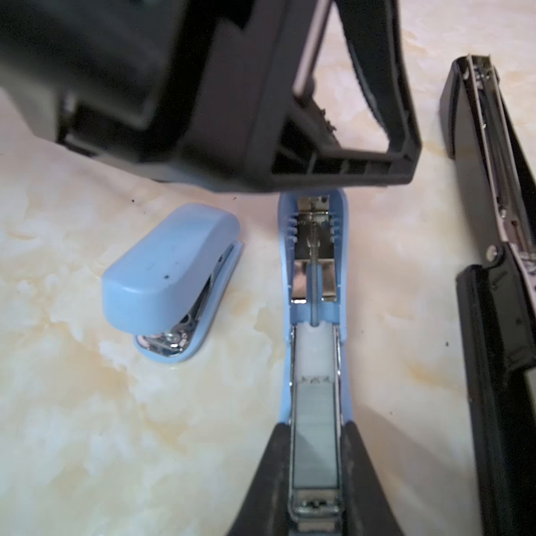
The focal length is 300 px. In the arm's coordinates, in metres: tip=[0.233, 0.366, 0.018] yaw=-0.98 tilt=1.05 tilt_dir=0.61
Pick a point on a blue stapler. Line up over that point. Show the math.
Blue stapler: pixel (164, 283)
Spot straight below the gripper: (309, 440)
Offset right in the image: about -0.044 m
Offset up in the image: about 0.038 m
Image right, in the arm's axes = (cos(yaw), sin(yaw)) = (cos(-0.98), sin(-0.98)) = (0.557, -0.830)
Image up, in the arm's axes = (-sin(yaw), cos(yaw)) = (0.830, 0.557)
Move = offset right * image right + offset up * image up = -0.044 * (0.557, -0.830) + 0.038 * (0.830, 0.557) = (0.007, 0.058) m
Goal = tip + move = (0.233, 0.366) + (0.007, 0.058) = (0.240, 0.424) m
Length of the move = sqrt(0.007^2 + 0.058^2) = 0.058 m
Lined up before moving (within 0.02 m)? 0.058 >= 0.02, so no
